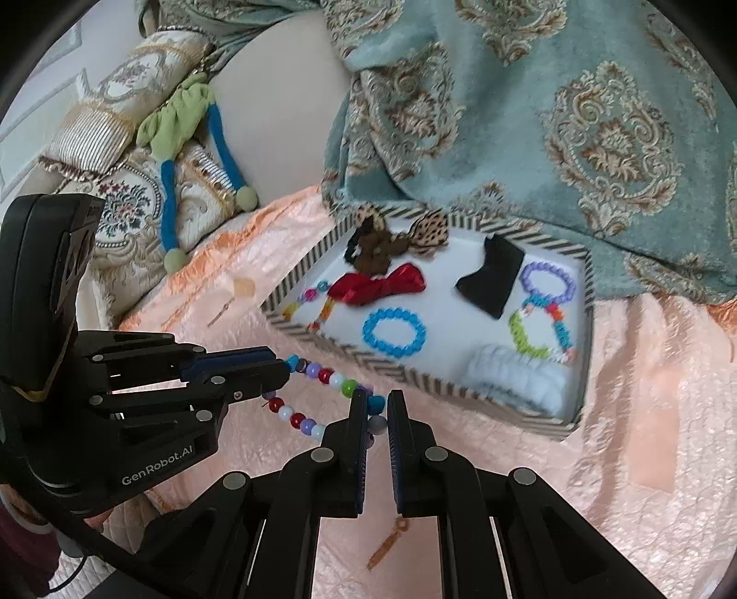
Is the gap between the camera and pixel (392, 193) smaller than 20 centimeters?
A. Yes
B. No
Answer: B
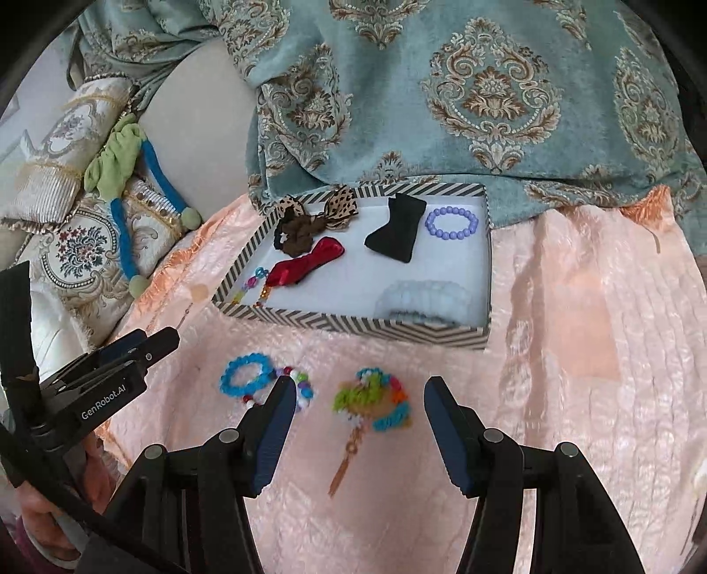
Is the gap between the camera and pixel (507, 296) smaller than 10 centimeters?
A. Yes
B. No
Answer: B
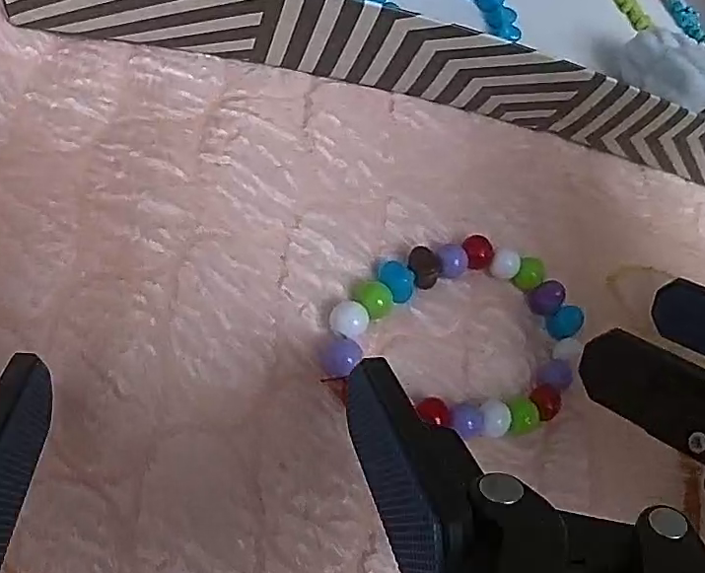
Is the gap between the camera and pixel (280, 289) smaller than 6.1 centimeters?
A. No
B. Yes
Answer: A
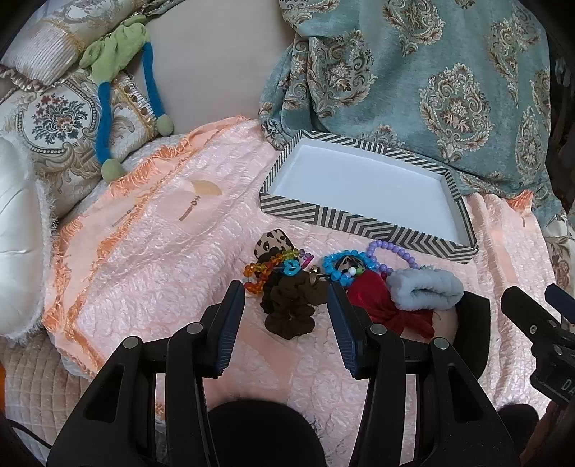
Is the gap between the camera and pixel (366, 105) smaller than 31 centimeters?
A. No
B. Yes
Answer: A
